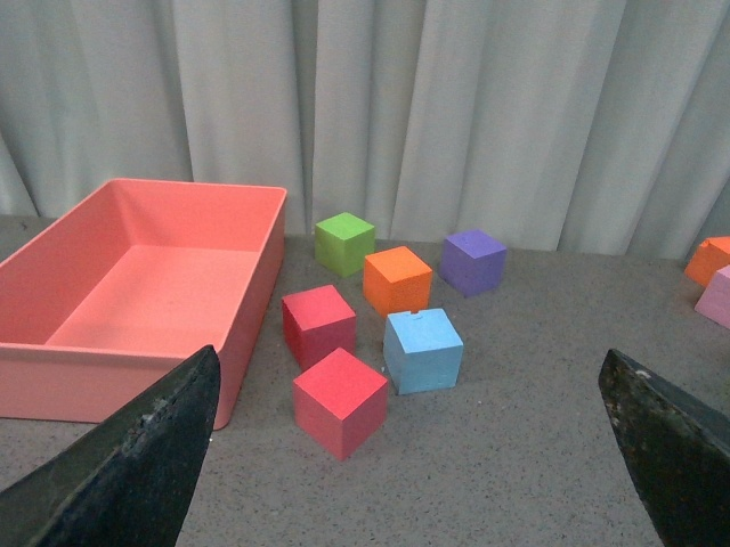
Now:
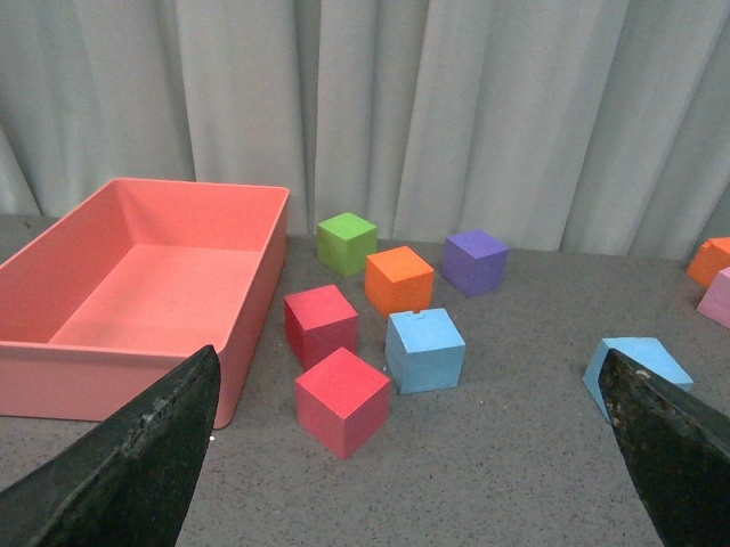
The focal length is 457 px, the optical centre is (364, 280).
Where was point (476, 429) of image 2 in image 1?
[474, 429]
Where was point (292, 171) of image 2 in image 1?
[290, 171]
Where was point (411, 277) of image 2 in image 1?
[409, 277]
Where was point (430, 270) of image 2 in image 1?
[428, 270]
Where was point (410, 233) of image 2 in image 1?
[408, 233]
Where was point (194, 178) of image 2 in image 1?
[191, 178]
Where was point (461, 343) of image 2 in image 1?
[459, 343]
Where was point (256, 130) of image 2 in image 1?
[253, 130]
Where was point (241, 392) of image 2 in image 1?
[239, 393]
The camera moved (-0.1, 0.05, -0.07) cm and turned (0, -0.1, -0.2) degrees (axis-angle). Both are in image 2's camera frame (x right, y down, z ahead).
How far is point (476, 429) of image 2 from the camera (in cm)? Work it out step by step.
Same point in image 1: (474, 429)
Lens distortion: small
Corrected for the turn = (474, 429) rotated by (0, 0.1, 0.2) degrees = (474, 429)
Parallax in x = 474 - 476 = -2 px, too small to triangulate
Estimated depth ≈ 43.1 cm
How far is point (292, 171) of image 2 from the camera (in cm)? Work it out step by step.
Same point in image 1: (290, 171)
Lens distortion: small
Corrected for the turn = (290, 171) rotated by (0, 0.1, 0.2) degrees = (291, 171)
Parallax in x = 291 - 292 = -1 px, too small to triangulate
Estimated depth ≈ 67.8 cm
